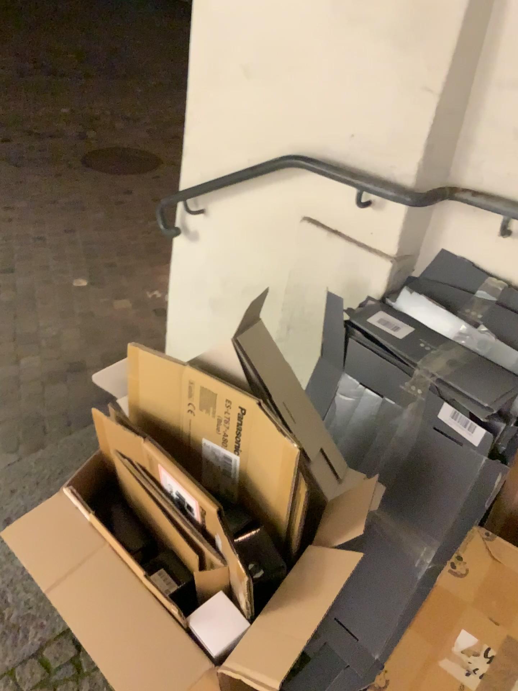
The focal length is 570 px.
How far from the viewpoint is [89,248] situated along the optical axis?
3861mm

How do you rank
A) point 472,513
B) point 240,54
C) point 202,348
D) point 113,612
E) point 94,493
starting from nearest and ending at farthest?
point 113,612, point 472,513, point 94,493, point 240,54, point 202,348

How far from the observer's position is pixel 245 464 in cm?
104

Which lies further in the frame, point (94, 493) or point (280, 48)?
point (280, 48)

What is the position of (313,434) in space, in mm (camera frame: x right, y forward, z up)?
(110, 1149, -193)

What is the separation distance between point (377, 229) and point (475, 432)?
0.57m

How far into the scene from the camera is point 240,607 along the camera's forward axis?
0.89 m

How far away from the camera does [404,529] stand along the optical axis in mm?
1258

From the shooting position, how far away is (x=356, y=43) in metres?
1.37

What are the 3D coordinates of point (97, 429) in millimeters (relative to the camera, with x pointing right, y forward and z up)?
(-317, 1132, -179)

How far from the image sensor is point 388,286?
4.85 feet

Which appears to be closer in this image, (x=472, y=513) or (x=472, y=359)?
(x=472, y=513)

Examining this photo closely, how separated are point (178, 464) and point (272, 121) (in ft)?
3.28

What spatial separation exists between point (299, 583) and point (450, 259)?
932mm

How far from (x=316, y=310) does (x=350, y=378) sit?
13.2 inches

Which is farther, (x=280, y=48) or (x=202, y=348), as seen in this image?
(x=202, y=348)

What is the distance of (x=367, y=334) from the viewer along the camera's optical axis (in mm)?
1328

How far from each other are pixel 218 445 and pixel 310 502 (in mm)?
206

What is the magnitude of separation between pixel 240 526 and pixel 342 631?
55 centimetres

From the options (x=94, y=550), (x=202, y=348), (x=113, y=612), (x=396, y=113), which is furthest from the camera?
(x=202, y=348)

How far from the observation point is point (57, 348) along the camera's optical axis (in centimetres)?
291

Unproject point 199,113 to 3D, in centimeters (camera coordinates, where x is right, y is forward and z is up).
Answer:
(-19, 184, 72)

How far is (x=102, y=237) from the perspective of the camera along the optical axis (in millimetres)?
4012
